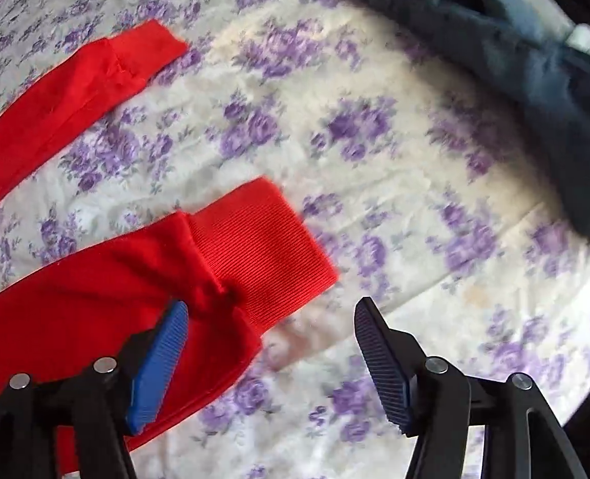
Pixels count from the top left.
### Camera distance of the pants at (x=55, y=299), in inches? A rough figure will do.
6

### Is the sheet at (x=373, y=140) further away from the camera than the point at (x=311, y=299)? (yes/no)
Yes.

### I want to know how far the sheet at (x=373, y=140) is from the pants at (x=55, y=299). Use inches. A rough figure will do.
9

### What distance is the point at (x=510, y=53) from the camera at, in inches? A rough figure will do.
6

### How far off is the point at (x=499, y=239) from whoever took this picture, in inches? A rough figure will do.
7

